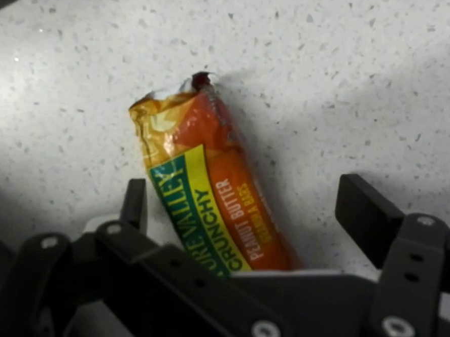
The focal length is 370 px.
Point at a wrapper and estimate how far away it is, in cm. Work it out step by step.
Location: (232, 238)
Edge pixels: (165, 207), (248, 168)
Apparent size = sqrt((248 - 165)**2 + (207 - 168)**2) = 92 px
Physical size ~ 3.6 cm
Depth = focal length * physical size / apparent size = 370 * 3.6 / 92 = 14.5 cm
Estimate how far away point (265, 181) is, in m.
0.17
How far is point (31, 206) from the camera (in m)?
0.18
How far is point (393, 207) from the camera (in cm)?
12.7
